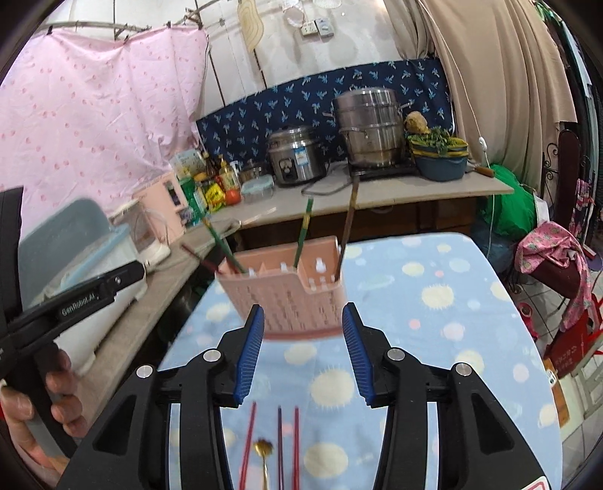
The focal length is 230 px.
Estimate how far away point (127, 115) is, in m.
0.678
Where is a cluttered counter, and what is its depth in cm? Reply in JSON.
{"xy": [377, 198], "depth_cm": 73.0}
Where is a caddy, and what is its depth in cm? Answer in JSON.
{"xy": [290, 298], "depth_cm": 33.2}
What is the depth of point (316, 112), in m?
1.079
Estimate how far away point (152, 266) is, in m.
0.613
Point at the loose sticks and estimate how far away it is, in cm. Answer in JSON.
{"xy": [249, 441], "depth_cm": 23.8}
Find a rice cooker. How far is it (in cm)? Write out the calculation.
Pixel: (296, 156)
Edge pixels: (270, 162), (321, 149)
Apparent size = √((321 − 270)² + (162 − 149)²) = 53 px
Actual size ≈ 23.8 cm
Depth = focal length × actual size / apparent size = 230 × 23.8 / 53 = 103.3 cm
